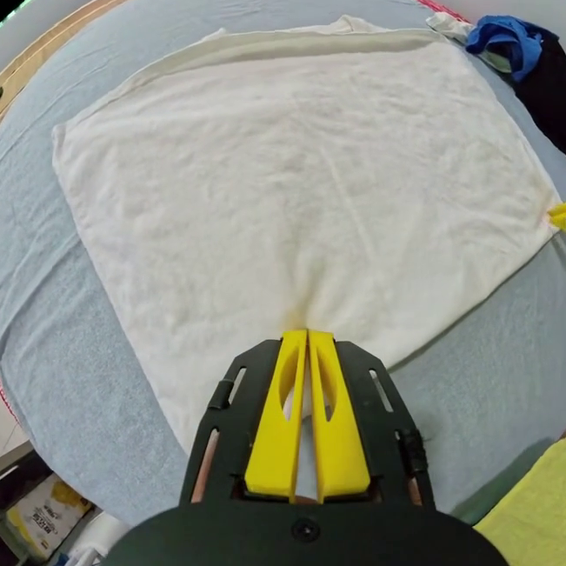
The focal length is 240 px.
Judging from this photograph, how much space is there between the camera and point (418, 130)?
0.789 feet

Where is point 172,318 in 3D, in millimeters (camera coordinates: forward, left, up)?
(185, 89, -25)

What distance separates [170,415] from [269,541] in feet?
0.544

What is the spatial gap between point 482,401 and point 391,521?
28.3 centimetres

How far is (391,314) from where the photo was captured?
7.84 inches

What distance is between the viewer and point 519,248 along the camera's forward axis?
8.84 inches

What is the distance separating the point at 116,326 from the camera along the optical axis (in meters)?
0.194

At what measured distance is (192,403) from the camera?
0.549 feet

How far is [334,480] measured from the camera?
50mm

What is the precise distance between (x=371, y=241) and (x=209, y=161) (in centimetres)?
16.2

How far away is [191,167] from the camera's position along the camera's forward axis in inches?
8.11

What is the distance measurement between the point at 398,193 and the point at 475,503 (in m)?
0.436

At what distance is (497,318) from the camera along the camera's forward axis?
0.720 ft

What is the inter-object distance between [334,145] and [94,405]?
345 mm

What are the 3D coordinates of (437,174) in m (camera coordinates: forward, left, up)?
(0.232, -0.167, 0.132)

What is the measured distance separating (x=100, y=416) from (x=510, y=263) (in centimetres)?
48.7

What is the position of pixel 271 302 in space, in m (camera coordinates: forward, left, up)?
(0.191, 0.009, -0.015)

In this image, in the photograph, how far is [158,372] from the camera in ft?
0.577
